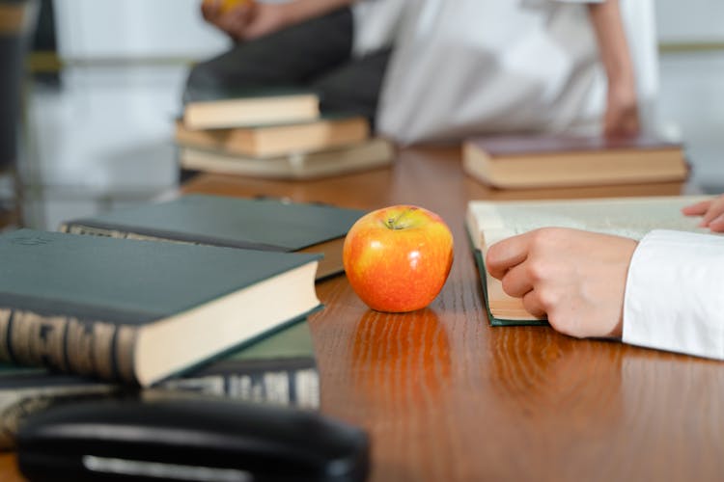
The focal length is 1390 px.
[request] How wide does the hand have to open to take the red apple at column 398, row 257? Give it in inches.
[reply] 3 inches.
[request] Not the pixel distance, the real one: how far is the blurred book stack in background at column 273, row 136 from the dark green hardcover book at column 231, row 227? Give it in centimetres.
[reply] 47 centimetres.
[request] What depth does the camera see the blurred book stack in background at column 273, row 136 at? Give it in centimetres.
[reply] 148 centimetres.
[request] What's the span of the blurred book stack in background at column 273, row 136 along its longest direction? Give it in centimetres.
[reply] 24 centimetres.
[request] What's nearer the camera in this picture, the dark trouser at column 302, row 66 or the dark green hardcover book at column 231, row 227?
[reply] The dark green hardcover book.
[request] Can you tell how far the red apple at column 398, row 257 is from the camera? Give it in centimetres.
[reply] 93 centimetres.
